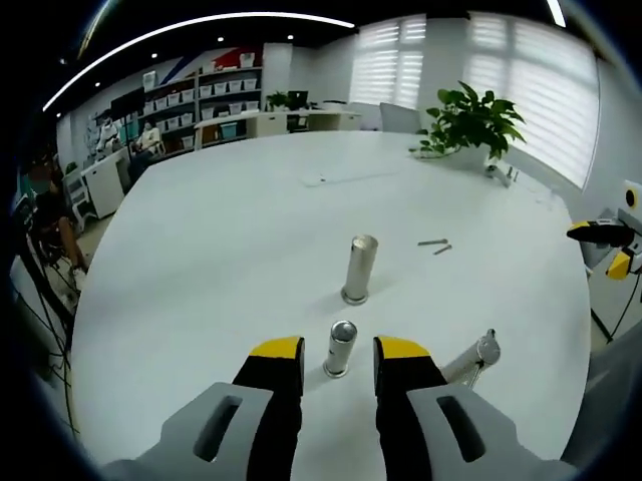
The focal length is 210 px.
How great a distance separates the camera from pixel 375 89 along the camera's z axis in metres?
2.860

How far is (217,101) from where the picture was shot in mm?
3314

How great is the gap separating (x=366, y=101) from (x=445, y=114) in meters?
3.259

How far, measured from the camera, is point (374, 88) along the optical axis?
286.4 cm

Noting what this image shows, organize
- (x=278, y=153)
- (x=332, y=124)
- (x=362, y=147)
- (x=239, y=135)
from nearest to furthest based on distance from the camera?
(x=278, y=153) < (x=362, y=147) < (x=332, y=124) < (x=239, y=135)

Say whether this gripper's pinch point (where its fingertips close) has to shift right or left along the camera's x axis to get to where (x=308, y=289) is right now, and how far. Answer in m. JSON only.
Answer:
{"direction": "left", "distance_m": 0.030}

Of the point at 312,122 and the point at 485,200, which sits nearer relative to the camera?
the point at 485,200

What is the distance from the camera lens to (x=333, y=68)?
347.8cm

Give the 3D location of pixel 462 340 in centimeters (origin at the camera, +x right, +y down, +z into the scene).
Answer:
(12.0, 9.0, 16.0)

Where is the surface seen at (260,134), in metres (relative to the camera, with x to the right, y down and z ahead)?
(-0.949, -1.386, 2.299)

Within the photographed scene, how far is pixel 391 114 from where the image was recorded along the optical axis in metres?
1.172

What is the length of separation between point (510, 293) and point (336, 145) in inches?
26.49

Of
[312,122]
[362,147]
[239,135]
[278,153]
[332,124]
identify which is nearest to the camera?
[278,153]

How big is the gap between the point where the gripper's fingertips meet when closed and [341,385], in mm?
47

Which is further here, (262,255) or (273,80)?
(273,80)

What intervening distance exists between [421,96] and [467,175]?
2525 millimetres

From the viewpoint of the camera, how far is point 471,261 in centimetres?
25.1

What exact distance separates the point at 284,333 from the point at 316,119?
12.160ft

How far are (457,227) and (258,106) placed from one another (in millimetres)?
5103

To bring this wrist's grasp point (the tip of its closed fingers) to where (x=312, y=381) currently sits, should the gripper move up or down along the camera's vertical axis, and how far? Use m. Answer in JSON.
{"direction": "down", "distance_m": 0.041}

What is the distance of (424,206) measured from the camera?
0.364 meters

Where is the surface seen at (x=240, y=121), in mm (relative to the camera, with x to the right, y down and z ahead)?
(-2057, -2655, 3687)

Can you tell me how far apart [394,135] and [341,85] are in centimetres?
358.1

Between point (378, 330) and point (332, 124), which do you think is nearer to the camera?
point (378, 330)

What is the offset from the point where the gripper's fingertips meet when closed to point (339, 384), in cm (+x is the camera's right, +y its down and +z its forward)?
(-0.1, 4.4, 1.6)

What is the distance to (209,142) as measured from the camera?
364.2cm

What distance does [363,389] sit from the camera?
0.422ft
